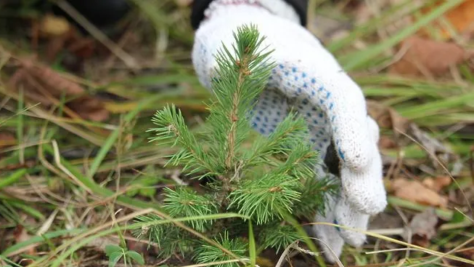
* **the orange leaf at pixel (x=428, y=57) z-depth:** 77.6 cm
